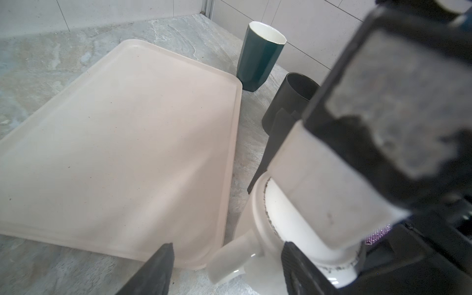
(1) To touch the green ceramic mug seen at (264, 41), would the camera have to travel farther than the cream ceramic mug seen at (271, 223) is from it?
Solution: Yes
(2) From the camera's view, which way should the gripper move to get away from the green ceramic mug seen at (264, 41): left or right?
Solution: Left
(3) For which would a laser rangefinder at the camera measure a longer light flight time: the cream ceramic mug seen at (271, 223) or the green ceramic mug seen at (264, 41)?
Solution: The green ceramic mug
